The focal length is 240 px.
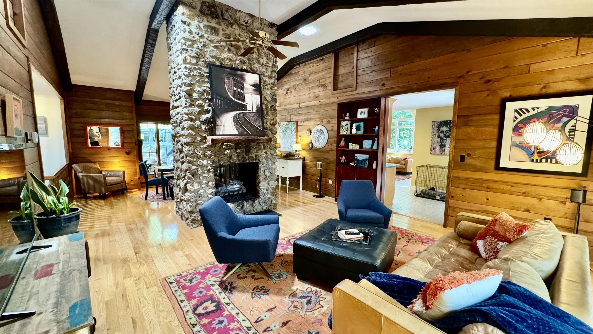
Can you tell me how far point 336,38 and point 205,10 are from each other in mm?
2478

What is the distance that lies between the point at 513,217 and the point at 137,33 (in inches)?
275

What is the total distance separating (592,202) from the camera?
2.68 m

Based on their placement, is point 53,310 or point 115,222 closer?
point 53,310

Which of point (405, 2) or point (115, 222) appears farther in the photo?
point (115, 222)

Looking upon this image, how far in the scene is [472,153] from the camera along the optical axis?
3424 millimetres

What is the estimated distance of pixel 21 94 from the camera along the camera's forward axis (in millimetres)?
2375

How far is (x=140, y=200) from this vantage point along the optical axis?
5.39m

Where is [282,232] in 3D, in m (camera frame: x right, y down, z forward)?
(-0.22, 1.00, 3.59)

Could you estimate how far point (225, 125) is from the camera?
3.84 m

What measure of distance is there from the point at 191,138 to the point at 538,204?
4.86m

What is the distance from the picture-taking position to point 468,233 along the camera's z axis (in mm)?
2438

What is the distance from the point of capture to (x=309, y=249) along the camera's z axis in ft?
7.33

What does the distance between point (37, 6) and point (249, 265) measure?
4871 mm

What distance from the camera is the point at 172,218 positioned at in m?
4.14

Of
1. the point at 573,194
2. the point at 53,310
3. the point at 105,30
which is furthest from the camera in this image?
the point at 105,30

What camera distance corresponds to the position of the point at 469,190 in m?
3.49

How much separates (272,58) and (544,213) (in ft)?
15.4

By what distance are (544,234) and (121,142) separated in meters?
8.10

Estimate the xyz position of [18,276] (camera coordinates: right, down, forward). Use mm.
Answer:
(-1482, 582, 1255)

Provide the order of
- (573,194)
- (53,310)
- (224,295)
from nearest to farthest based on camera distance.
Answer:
(53,310) < (224,295) < (573,194)

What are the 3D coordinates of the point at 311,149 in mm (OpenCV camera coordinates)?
(381, -451, 6078)

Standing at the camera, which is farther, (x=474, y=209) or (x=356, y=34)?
(x=356, y=34)
